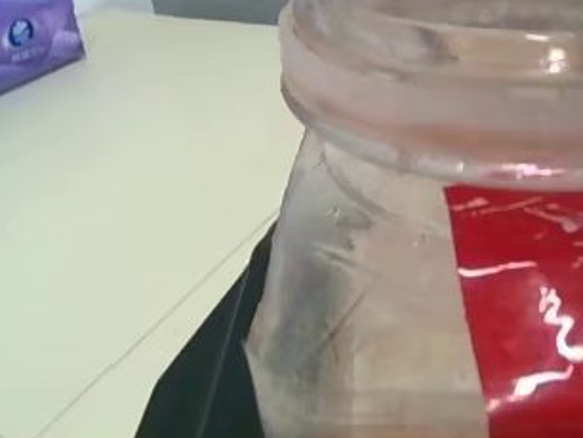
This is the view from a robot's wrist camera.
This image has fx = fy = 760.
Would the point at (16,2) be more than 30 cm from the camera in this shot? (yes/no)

Yes.

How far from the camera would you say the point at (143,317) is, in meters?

Approximately 0.345 m.

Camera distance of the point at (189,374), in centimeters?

Approximately 7.1 cm.

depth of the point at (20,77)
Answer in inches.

Approximately 24.1 in.

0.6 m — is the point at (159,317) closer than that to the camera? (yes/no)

Yes.

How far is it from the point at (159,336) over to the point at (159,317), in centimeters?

Approximately 1.2 cm.

